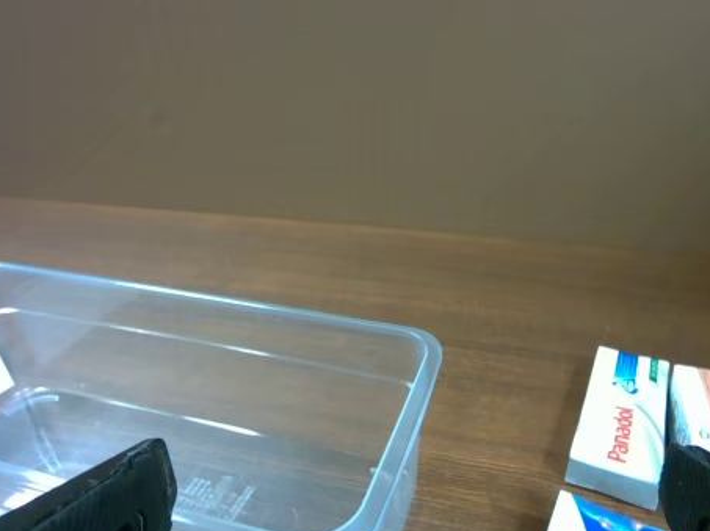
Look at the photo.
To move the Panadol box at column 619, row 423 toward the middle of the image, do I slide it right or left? left
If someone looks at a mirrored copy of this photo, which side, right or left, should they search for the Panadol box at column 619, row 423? left
